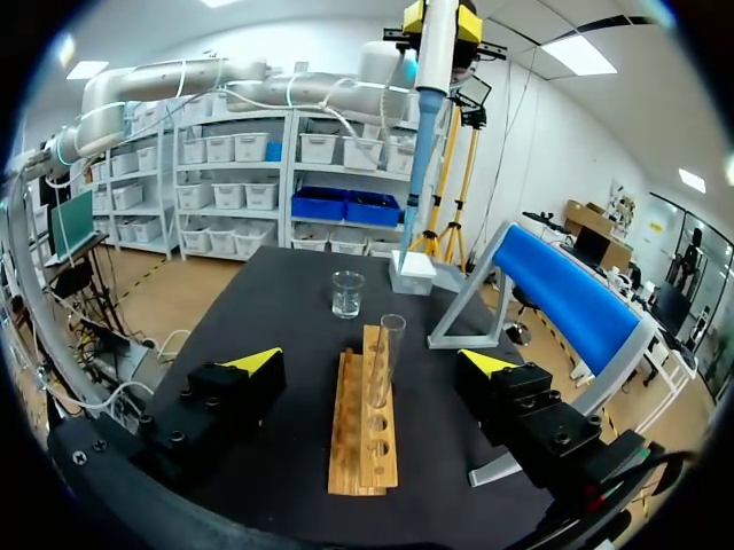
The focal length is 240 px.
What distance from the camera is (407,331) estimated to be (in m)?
0.49

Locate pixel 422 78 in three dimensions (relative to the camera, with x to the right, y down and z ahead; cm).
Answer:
(3.5, -12.9, 12.5)

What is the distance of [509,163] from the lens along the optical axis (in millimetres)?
2173

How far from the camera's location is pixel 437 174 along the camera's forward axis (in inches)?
68.26

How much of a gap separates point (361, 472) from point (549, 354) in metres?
2.03

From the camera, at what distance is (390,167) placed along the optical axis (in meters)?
1.73

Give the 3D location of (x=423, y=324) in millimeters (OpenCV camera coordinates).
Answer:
(114, 126, 515)

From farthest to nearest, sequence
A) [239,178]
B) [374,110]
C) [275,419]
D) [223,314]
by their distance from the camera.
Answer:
[239,178] > [223,314] > [374,110] > [275,419]

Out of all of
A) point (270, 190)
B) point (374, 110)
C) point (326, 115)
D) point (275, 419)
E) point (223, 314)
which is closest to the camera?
point (275, 419)

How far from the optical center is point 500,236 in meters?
0.35

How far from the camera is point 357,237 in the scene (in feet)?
7.29

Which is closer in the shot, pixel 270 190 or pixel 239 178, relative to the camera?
pixel 270 190

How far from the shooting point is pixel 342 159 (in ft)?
6.09

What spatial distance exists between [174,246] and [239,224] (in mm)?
905

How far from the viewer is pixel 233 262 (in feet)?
6.79

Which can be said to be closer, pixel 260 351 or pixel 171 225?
pixel 260 351

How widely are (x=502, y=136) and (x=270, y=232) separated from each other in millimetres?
2552

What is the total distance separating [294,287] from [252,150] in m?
1.54

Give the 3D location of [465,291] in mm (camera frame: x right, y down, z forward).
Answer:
(162, 41, 399)

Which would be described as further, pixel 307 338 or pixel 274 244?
pixel 274 244

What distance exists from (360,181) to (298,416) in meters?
2.25

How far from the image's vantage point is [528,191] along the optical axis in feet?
7.62

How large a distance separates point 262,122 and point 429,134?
236.8 cm
